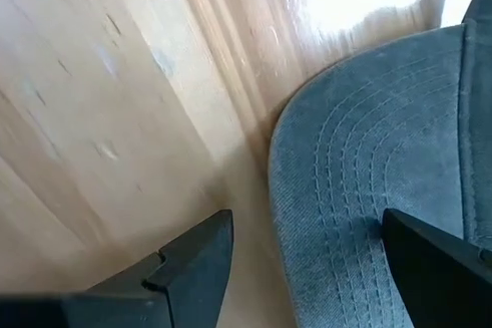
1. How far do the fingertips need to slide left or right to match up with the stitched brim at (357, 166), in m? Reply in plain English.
In the left-right direction, the stitched brim at (357, 166) is displaced from the claw by 0.017 m right.
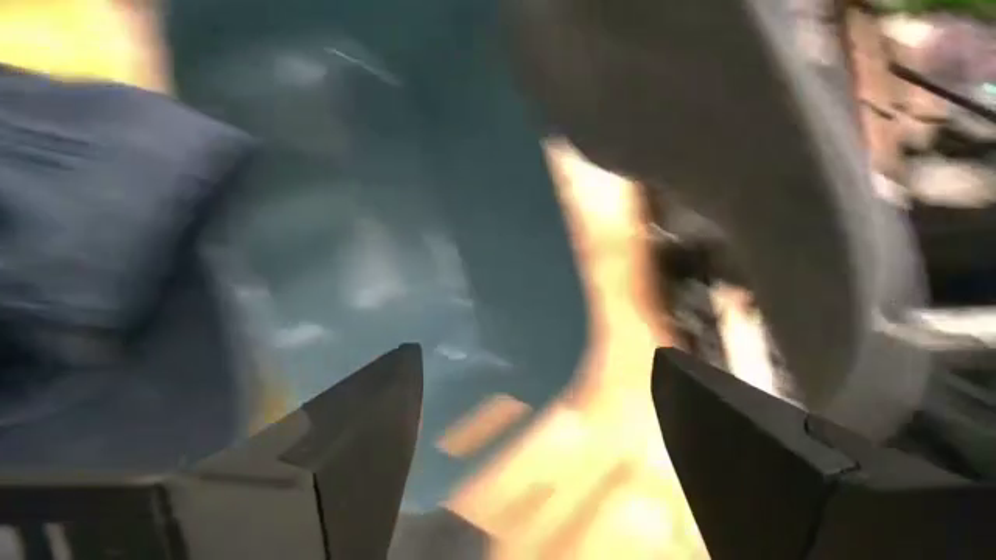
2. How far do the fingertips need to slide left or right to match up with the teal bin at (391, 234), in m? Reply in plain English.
In the left-right direction, the teal bin at (391, 234) is displaced from the claw by 0.091 m left.
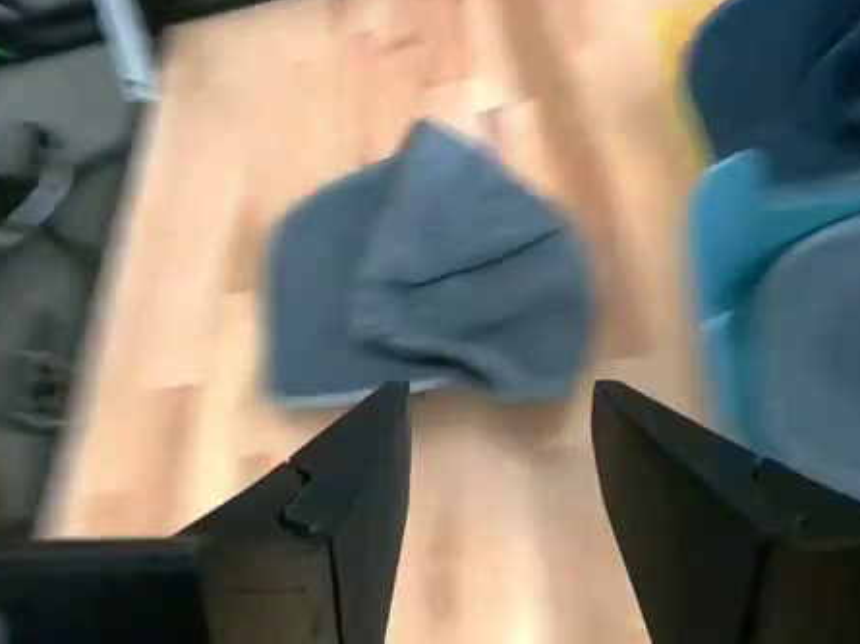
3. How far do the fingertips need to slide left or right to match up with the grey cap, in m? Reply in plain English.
In the left-right direction, the grey cap is displaced from the claw by 0.029 m left.
